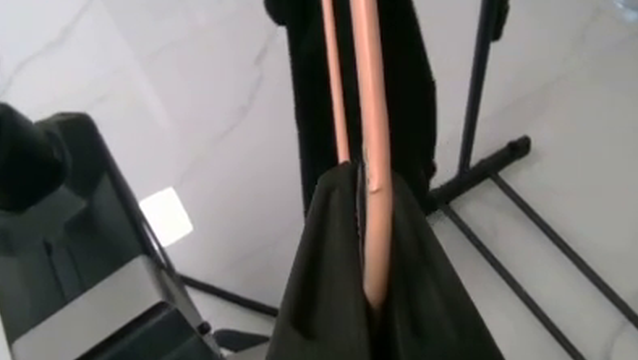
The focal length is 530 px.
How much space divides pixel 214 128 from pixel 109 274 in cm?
100.4

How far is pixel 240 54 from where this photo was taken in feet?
5.12

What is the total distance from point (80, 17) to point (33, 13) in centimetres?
20.3

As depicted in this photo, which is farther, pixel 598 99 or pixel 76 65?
pixel 76 65

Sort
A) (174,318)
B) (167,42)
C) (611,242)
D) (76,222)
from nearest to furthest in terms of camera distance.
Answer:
(174,318) → (76,222) → (611,242) → (167,42)

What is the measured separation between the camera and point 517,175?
1242 mm

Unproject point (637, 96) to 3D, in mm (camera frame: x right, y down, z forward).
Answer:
(796, -208, 1311)

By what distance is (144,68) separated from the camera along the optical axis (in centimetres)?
158.7

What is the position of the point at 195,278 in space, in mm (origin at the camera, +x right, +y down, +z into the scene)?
(-286, 227, 1205)

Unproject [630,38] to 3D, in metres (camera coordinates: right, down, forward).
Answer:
(0.838, -0.381, 1.410)

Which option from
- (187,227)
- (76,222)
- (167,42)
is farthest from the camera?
(167,42)

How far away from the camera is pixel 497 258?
113.7 cm

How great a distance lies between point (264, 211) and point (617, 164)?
83.6 cm

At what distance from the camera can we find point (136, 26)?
169.8cm

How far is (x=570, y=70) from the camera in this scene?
1386 millimetres

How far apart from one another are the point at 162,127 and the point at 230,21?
42.2 centimetres

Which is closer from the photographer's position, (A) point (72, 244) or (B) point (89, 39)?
(A) point (72, 244)

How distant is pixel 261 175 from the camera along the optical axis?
4.338 feet

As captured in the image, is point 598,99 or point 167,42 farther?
point 167,42

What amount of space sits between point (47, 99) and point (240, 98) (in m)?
0.62

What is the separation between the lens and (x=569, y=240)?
3.741 ft

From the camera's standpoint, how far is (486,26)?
84.1 centimetres

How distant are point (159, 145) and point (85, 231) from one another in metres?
0.98
